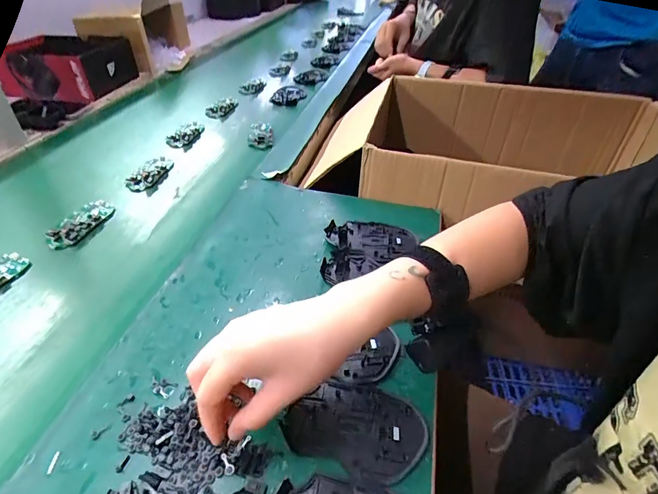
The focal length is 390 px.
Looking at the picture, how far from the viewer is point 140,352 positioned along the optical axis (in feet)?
1.202

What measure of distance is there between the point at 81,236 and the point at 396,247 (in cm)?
40.0

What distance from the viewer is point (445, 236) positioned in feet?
1.183

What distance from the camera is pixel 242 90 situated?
92.7cm

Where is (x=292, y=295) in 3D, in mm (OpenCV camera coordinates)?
(-40, 53, 431)

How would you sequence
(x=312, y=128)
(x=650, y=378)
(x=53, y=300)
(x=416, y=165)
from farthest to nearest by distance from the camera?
(x=312, y=128) > (x=416, y=165) > (x=53, y=300) > (x=650, y=378)

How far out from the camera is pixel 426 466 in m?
0.302

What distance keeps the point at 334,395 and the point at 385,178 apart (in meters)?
0.361

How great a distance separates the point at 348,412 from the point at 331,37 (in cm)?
130.9

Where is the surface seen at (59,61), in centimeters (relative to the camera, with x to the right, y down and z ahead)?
(-53.9, -37.1, 78.5)

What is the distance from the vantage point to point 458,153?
106.1cm

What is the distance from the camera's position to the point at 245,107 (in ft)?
2.866

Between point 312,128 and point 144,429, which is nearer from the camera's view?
point 144,429

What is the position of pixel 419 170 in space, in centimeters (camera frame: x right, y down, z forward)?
(13.2, -11.1, 57.0)

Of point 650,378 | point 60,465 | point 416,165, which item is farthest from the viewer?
point 416,165

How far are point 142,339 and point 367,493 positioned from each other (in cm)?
24.4

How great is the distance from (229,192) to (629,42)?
99.6 cm

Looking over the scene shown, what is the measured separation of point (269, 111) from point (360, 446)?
29.21 inches

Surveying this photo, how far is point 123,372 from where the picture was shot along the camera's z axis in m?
0.350

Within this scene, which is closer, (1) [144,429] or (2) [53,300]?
(1) [144,429]

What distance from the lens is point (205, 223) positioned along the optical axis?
0.530m

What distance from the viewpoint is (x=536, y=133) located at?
0.860 metres

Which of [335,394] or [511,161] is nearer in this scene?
[335,394]
